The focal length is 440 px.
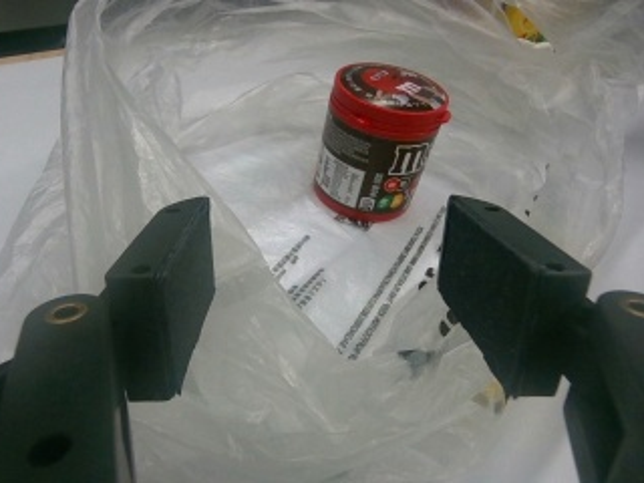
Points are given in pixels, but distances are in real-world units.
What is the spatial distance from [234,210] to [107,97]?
126mm

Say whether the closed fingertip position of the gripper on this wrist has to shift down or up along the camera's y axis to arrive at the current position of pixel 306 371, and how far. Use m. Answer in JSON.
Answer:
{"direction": "down", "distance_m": 0.042}

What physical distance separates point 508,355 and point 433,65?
0.880ft

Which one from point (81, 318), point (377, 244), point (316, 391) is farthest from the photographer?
point (377, 244)

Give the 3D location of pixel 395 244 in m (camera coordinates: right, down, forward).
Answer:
(0.043, 0.002, 0.259)

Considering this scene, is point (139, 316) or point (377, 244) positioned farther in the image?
point (377, 244)

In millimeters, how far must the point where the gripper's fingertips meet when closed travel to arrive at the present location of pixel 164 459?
97

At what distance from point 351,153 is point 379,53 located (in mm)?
110

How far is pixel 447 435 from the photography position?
0.557 feet

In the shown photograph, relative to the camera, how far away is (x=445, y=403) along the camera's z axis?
132mm

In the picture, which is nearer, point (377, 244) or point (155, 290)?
point (155, 290)

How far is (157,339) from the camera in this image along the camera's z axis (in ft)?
0.245

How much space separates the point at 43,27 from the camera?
5.267ft

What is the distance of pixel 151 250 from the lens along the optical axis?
3.18 inches

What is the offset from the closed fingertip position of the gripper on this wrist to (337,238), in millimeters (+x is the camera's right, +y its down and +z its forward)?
(4, -4, 142)

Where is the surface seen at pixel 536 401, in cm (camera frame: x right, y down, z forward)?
(9.6, 7.2, 19.9)

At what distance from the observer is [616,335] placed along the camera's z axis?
0.219ft

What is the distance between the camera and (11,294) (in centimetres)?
18.4

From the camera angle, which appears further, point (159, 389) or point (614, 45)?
point (614, 45)

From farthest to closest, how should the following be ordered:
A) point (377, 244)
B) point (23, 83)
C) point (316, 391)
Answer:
point (23, 83) > point (377, 244) > point (316, 391)

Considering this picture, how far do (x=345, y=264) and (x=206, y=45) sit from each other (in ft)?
0.522

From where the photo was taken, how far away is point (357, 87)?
23.4 cm

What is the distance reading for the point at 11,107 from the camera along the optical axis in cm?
30.2

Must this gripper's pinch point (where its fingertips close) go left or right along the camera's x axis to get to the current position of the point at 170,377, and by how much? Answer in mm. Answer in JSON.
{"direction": "left", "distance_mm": 32}

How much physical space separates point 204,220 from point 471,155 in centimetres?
26.7

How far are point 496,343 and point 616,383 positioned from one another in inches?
1.13

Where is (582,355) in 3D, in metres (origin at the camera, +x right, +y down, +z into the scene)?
(0.044, 0.019, 0.075)
